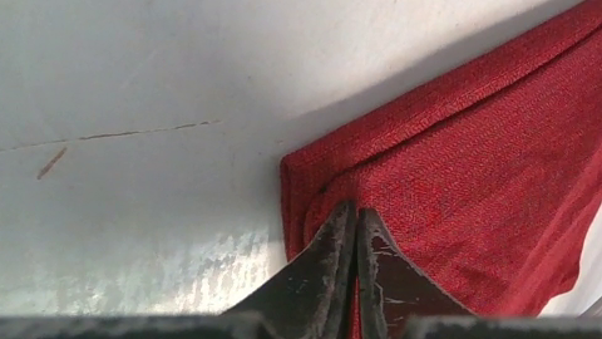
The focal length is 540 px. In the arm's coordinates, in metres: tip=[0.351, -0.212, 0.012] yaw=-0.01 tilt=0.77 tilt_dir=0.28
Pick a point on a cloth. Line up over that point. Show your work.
Cloth: pixel (483, 160)
Where the gripper would land: (340, 207)
Offset right in the picture ≈ 0.063 m
Offset up in the picture ≈ -0.015 m, after correcting for the viewing angle (in raw pixels, the point is above the landing spot)
Picture right, in the arm's axes = (cos(yaw), sin(yaw)) = (cos(-0.01), sin(-0.01)) = (1.000, -0.010)
Picture up, in the arm's axes = (-sin(yaw), cos(yaw)) = (0.010, 1.000)
Move = offset right × picture right + offset up × picture up = 0.063 × (1.000, -0.010) + (-0.015) × (0.010, 1.000) = (0.063, -0.016) m
New position = tip + move = (0.351, -0.212) + (0.063, -0.016) = (0.414, -0.228) m
Length of the move = √(0.063² + (-0.016)²) = 0.065 m
Lined up before the move (within 0.02 m)? 0.065 ≥ 0.02, so no
